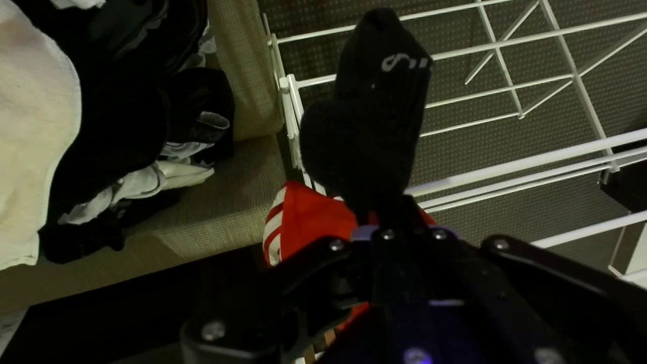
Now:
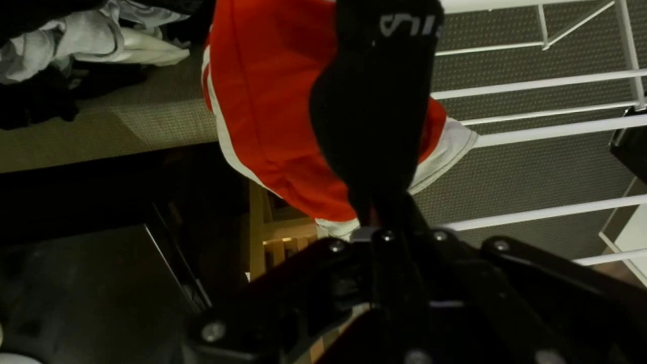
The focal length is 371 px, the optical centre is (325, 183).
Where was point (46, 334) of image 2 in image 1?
out of view
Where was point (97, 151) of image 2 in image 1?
[140, 270]
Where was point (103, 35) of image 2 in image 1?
[150, 178]
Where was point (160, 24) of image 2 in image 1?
[190, 154]
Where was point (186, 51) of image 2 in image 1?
[211, 170]
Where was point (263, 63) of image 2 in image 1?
hidden
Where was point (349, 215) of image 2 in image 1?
hidden
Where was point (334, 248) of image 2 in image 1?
on the gripper
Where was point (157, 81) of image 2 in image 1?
[190, 200]
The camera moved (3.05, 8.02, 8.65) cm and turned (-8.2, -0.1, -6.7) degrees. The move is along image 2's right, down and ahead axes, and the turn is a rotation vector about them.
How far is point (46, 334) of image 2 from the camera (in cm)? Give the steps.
In image 1: out of view, so can't triangulate
Depth by eye: about 72.6 cm
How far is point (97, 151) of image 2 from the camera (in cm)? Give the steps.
In image 1: (140, 270)
Lens distortion: small
Without the rotation = (140, 270) rotated by (8.2, 0.1, 6.7) degrees = (139, 194)
Shift in y = 194 - 151 = 43 px
Pixels from centre = 194 - 183 = 11 px
Depth = (focal length * move down - pixels from centre * move ahead) / shift = (371 * 8.02 - 11 * 8.65) / 43 = (2975.42 - 95.15) / 43 = 2880.27 / 43 = 67.0 cm
